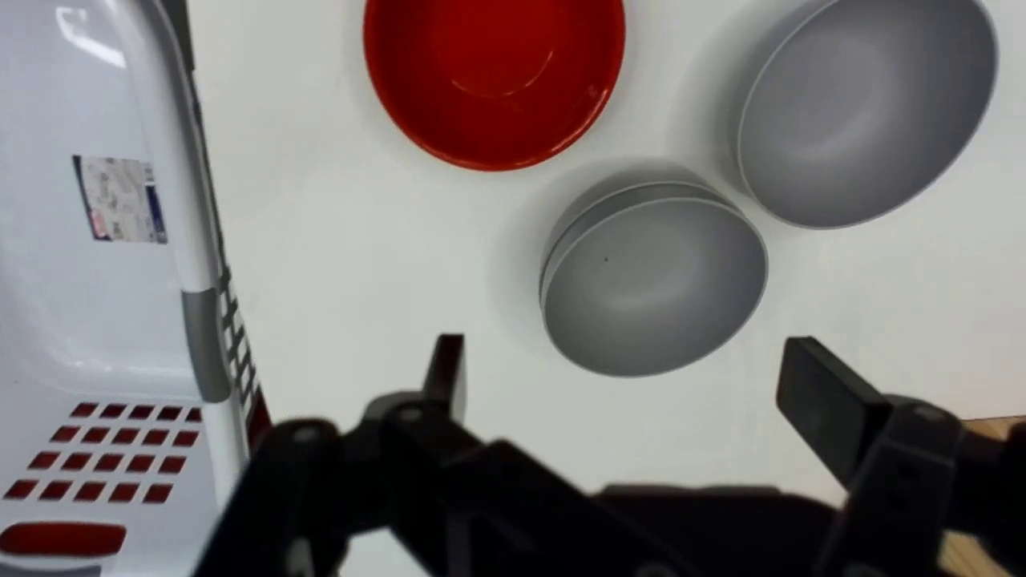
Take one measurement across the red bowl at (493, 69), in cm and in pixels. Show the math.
Actual span ≈ 15.6 cm
Opposite edges: (373, 85), (613, 85)
Span in pixels = 613 − 373 = 240 px
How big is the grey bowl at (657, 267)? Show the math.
Actual span ≈ 16.9 cm
Opposite edges: (546, 330), (753, 227)
Span in pixels = √((753 − 546)² + (330 − 227)²) = 231 px
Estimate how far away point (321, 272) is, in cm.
51.0
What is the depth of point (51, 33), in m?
0.649
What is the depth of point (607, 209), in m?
0.404
